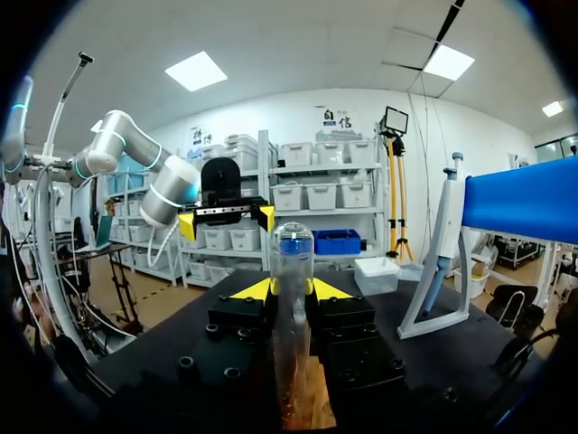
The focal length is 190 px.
Q1. How far into the scene is the point at (x=293, y=164), counting from the camera?
[a] 6 feet
[b] 3 feet
[c] 12 feet
A1. [a] 6 feet

Q2. Which of the two, the point at (x=239, y=65) or the point at (x=260, y=112), is further from the camera?
[a] the point at (x=260, y=112)
[b] the point at (x=239, y=65)
A2. [a] the point at (x=260, y=112)

Q3. Depth to the point at (x=381, y=89), please.
[a] 3 feet
[b] 7 feet
A3. [b] 7 feet

Q4. camera to the point at (x=304, y=94) distance pls
[a] 3 feet
[b] 2 feet
[c] 4 feet
[d] 8 feet
A4. [d] 8 feet

Q5. I need the actual distance from the point at (x=260, y=112) to the point at (x=381, y=89), not the on-screen one.
[a] 3 feet
[b] 6 feet
A5. [b] 6 feet

Q6. Please tell me the depth of the point at (x=196, y=96) as seen from the camera.
[a] 3 feet
[b] 7 feet
A6. [b] 7 feet

Q7. I'd like the distance from the camera to the point at (x=312, y=223).
[a] 8 feet
[b] 15 feet
A7. [a] 8 feet

